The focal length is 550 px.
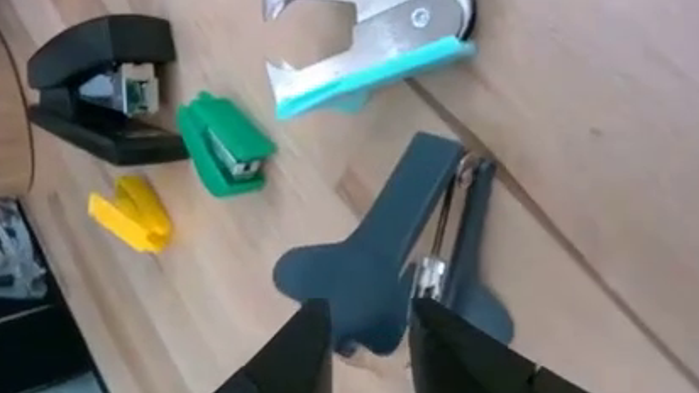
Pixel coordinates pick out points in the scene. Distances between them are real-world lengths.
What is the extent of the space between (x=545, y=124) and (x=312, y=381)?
0.079m

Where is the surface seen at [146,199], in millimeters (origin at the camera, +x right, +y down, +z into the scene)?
(-99, 1, 265)

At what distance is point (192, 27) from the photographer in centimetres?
21.5

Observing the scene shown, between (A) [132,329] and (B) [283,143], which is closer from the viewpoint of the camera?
(B) [283,143]

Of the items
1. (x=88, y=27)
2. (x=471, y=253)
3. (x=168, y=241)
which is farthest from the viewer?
(x=168, y=241)

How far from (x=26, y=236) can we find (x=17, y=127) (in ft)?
0.393

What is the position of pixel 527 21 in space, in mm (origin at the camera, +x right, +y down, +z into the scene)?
(37, -36, 119)

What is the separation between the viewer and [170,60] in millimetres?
229

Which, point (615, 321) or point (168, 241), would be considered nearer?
point (615, 321)

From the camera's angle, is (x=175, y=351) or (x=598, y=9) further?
(x=175, y=351)

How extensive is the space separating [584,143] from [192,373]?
9.34 inches

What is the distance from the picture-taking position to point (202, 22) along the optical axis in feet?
0.688

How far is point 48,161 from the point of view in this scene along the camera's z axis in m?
0.395

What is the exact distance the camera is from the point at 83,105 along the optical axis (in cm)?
26.1

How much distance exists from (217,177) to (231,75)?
0.127 ft

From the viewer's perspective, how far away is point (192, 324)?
27.0 cm

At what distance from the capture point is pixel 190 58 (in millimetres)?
221

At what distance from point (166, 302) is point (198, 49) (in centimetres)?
14.0

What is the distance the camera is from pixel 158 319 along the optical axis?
30.0 cm

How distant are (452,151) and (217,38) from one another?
114 mm

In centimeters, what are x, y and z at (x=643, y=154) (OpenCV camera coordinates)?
(5.6, -0.8, 10.7)

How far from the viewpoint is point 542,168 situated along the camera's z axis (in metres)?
0.122

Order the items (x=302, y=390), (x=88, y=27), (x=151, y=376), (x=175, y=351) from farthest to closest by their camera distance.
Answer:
1. (x=151, y=376)
2. (x=175, y=351)
3. (x=88, y=27)
4. (x=302, y=390)
